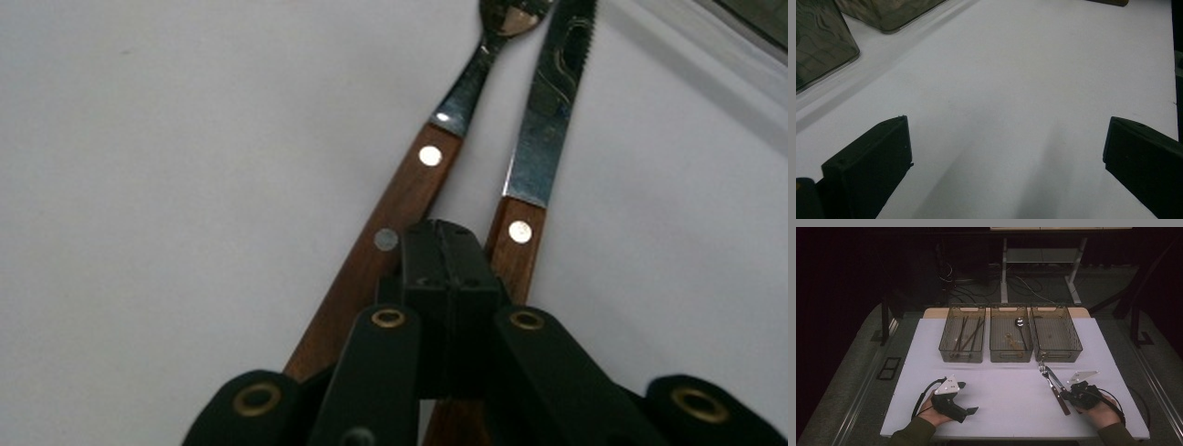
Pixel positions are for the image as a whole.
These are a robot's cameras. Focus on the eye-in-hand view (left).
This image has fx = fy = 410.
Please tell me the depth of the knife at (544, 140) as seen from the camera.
around 12.2cm
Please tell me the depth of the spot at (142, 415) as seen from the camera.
around 9.7cm
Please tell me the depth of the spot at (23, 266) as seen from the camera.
around 10.7cm
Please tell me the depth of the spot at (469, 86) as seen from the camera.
around 12.4cm
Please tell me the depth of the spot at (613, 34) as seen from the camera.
around 13.5cm
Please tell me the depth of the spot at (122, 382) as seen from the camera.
around 9.9cm
